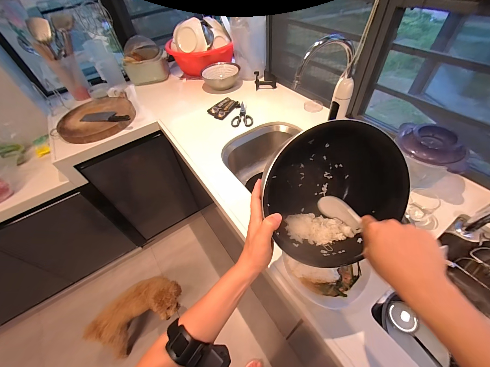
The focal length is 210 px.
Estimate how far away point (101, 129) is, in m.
1.02
